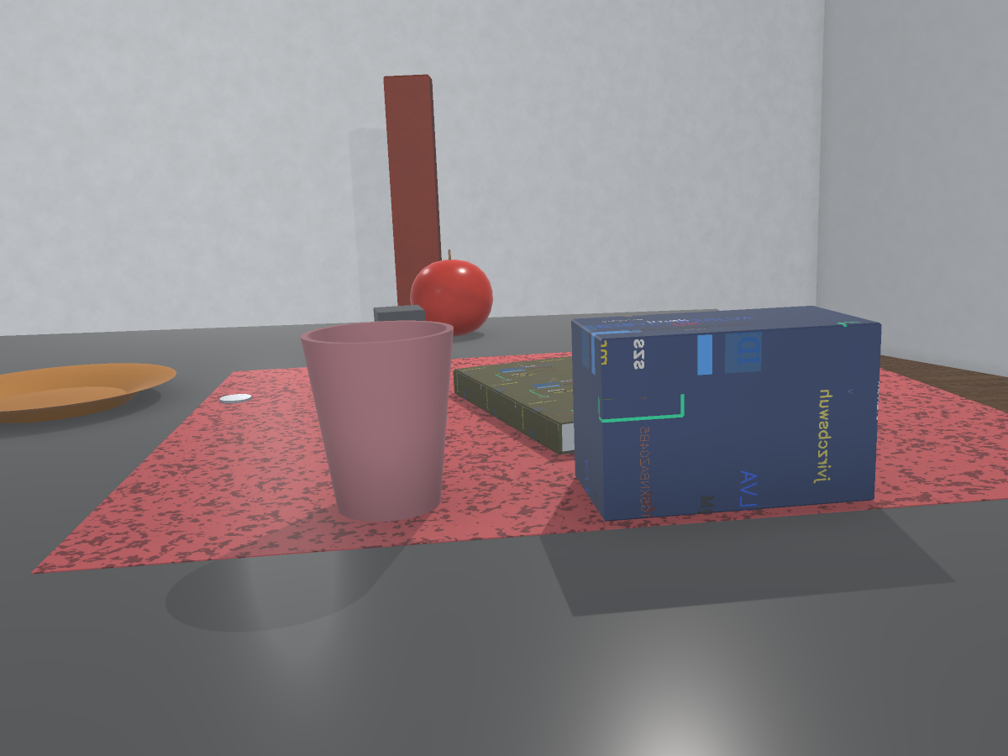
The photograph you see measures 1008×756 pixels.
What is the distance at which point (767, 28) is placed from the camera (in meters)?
3.906

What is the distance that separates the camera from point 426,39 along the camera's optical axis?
3.277m

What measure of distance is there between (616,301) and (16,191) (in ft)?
7.343

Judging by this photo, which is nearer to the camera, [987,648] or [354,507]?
[987,648]

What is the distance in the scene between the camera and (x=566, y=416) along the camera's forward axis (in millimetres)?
497

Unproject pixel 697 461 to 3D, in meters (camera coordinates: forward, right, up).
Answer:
(0.384, 0.082, -0.035)

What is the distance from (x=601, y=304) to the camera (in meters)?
3.773

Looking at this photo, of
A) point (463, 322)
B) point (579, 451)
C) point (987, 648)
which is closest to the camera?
point (987, 648)

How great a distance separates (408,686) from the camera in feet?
0.860

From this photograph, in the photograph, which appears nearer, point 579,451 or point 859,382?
point 859,382

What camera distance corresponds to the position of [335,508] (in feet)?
1.363

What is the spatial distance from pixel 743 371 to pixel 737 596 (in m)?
0.105

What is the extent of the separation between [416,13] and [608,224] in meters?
1.115

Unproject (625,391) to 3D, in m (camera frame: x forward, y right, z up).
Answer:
(0.374, 0.050, -0.006)

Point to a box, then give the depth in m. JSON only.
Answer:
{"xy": [725, 410], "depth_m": 0.381}

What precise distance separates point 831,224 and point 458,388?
3.879 metres

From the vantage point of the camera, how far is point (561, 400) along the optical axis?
536mm

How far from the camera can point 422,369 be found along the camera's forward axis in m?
0.382
